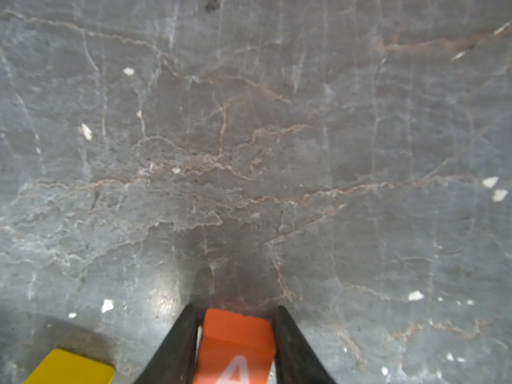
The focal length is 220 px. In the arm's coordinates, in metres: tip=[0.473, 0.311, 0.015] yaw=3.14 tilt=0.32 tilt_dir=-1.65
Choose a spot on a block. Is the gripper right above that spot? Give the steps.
Block: pixel (236, 345)
Going straight down, the gripper lands at: (239, 314)
Gap right in the image: about -0.002 m
Gap up in the image: about -0.001 m
Image right, in the arm's axes = (cos(yaw), sin(yaw)) = (cos(3.14), sin(3.14)) = (-1.000, 0.002)
Image up, in the arm's axes = (-sin(yaw), cos(yaw)) = (-0.002, -1.000)
Move = gap right * image right + gap up * image up = -0.002 * (-1.000, 0.002) + (-0.001) * (-0.002, -1.000) = (0.002, 0.001) m
Target = tip + move = (0.473, 0.311) + (0.002, 0.001) = (0.475, 0.312) m
Length of the move = sqrt(0.002^2 + 0.001^2) = 0.002 m
Lined up (within 0.02 m)? 0.002 < 0.02, so yes
